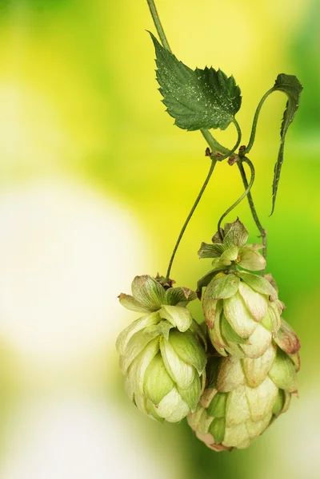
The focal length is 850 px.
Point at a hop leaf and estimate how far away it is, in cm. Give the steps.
Position in the image: (196, 93)
Opposite edges: (150, 34), (232, 120)
Apparent span = sqrt((232 - 150)^2 + (120 - 34)^2) = 119 px
Physical span ≈ 3.4 cm
Depth = focal length * physical span / apparent span = 850 * 3.4 / 119 = 24.3 cm
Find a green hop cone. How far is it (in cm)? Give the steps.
Position in the image: (162, 350)
Opposite edges: (151, 277), (170, 421)
Apparent span = sqrt((170 - 151)^2 + (421 - 277)^2) = 145 px
Physical span ≈ 4.1 cm
Depth = focal length * physical span / apparent span = 850 * 4.1 / 145 = 24.0 cm
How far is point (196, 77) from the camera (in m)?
0.24
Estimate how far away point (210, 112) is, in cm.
24.4
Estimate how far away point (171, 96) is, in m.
0.24
